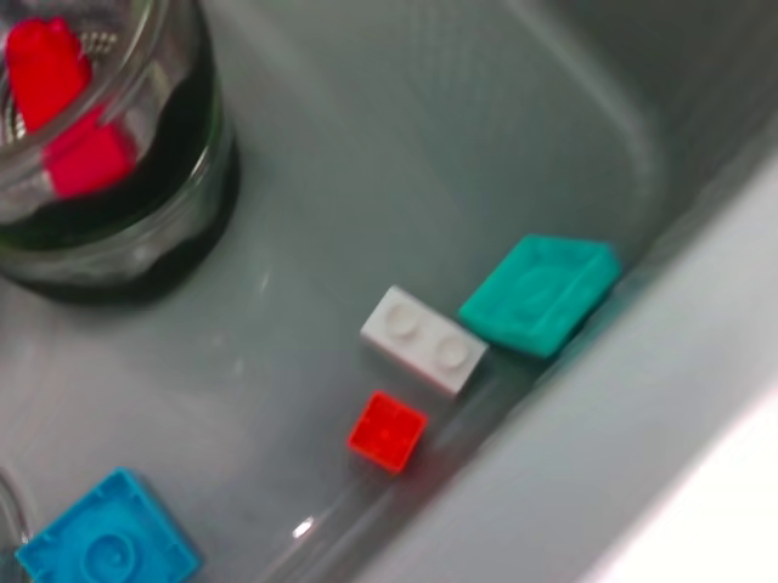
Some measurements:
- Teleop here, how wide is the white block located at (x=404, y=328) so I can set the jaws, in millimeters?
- 17 millimeters
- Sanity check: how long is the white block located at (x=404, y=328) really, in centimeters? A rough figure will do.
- 3 centimeters
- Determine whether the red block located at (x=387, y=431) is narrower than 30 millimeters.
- yes
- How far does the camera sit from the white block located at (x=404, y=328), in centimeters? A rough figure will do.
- 20 centimeters
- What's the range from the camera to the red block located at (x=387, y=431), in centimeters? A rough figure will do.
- 20 centimeters
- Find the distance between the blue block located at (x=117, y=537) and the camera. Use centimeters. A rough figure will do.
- 19 centimeters
